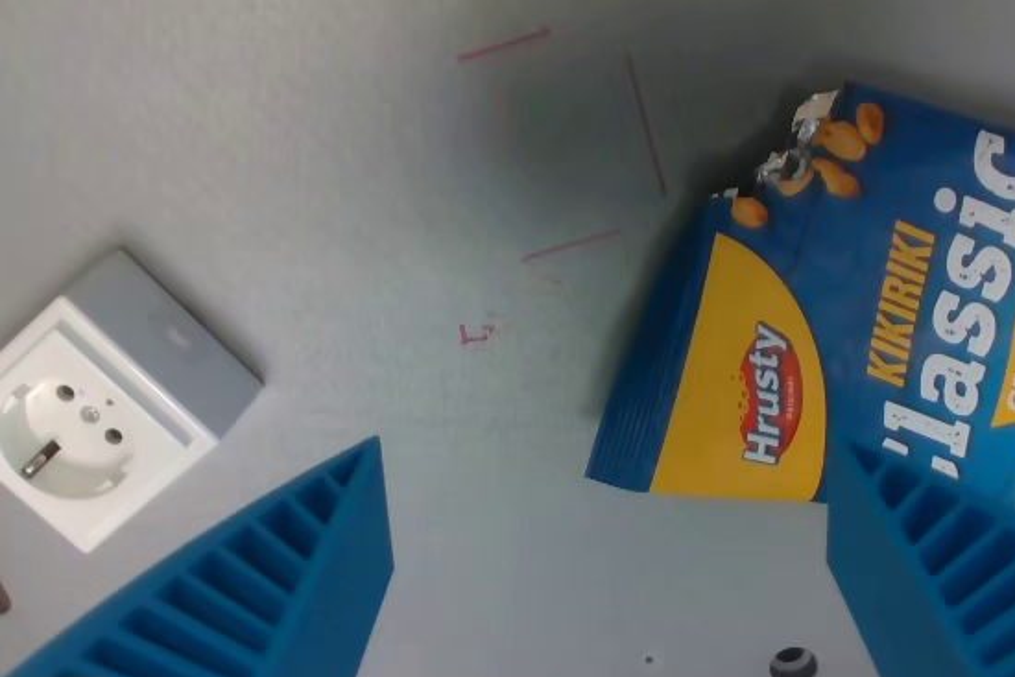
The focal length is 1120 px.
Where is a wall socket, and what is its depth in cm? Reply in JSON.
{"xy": [120, 391], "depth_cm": 33.0}
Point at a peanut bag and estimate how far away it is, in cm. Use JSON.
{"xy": [936, 286], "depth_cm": 34.6}
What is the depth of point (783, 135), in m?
0.35
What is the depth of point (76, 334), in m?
0.33
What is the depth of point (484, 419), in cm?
39.4
